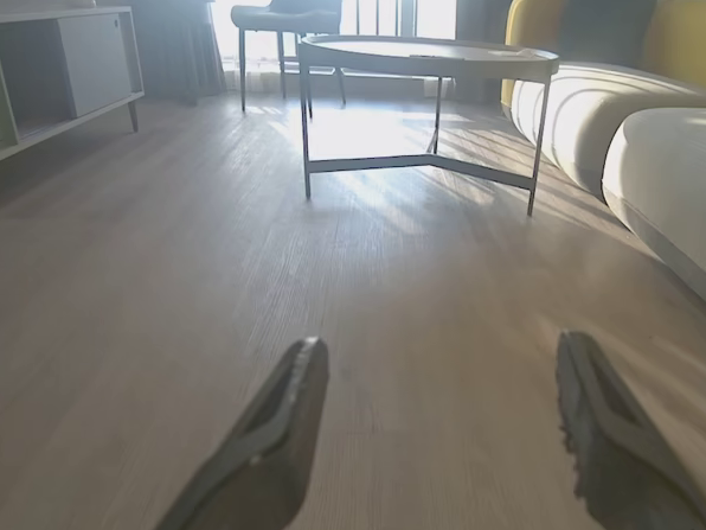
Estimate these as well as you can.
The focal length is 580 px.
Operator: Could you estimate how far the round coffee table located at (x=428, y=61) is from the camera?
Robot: 1611 millimeters
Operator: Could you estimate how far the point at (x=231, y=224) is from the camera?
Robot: 1764 millimeters
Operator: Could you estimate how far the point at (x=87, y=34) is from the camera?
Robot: 2274 millimeters
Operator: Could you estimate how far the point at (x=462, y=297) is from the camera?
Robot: 1301 millimeters
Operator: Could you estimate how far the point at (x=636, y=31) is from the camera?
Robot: 2825 millimeters
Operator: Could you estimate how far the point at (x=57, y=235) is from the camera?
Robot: 1719 millimeters
